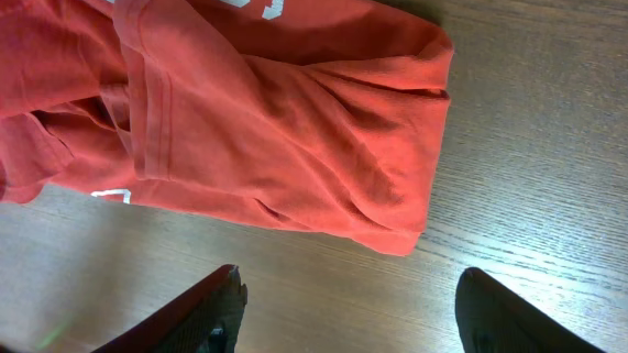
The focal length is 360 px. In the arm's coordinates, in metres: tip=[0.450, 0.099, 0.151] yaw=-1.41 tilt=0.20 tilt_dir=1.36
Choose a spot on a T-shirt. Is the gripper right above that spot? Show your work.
T-shirt: at (223, 90)
Going straight down, the gripper lands at: (387, 147)
Error right in the image ≈ -0.092 m
Error up in the image ≈ 0.029 m
Image right, in the arm's axes = (cos(yaw), sin(yaw)) = (cos(-1.41), sin(-1.41)) = (0.160, -0.987)
Image up, in the arm's axes = (-sin(yaw), cos(yaw)) = (0.987, 0.160)
Move = error right × image right + error up × image up = -0.092 × (0.160, -0.987) + 0.029 × (0.987, 0.160) = (0.014, 0.095) m
Target = tip + move = (0.450, 0.099) + (0.014, 0.095) = (0.464, 0.194) m
Length of the move = √(0.014² + 0.095²) = 0.096 m
Lined up (within 0.02 m)? 0.096 ≥ 0.02, so no
